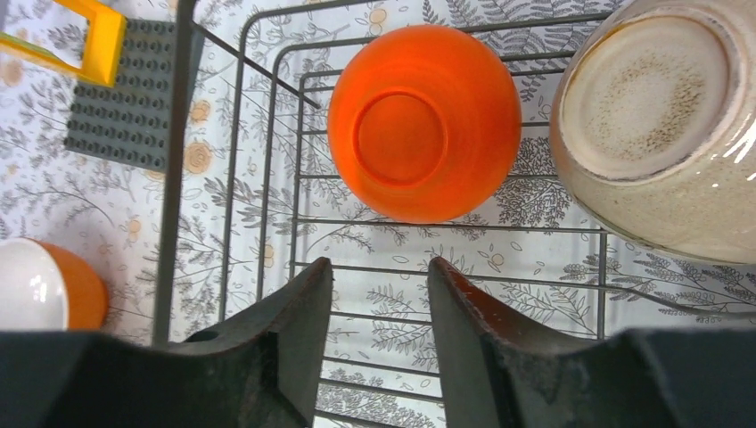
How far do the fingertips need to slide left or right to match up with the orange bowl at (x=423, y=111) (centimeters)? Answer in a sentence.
The lateral shift required before the jaws line up with the orange bowl at (x=423, y=111) is 2.0cm right.
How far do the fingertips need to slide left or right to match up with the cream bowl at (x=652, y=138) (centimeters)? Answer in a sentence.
The lateral shift required before the jaws line up with the cream bowl at (x=652, y=138) is 9.2cm right.
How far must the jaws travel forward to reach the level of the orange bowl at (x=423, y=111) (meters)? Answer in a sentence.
Measured along the approach axis, the fingertips are short of the orange bowl at (x=423, y=111) by 0.068m.
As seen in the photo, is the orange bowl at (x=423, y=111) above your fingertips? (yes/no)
Yes.
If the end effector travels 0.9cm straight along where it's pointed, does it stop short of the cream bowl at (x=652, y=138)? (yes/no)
Yes
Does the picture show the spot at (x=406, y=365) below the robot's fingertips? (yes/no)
Yes.
